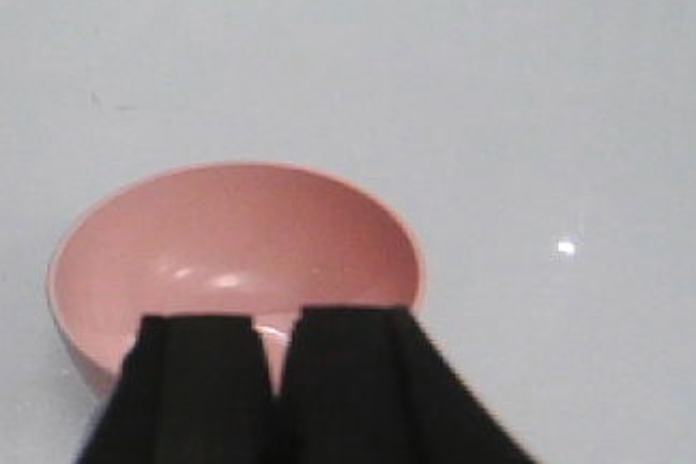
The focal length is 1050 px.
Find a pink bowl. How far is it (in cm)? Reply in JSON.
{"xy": [237, 265], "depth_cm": 43.6}
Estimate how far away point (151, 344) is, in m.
0.107
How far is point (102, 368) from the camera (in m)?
0.332
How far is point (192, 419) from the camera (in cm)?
9.4
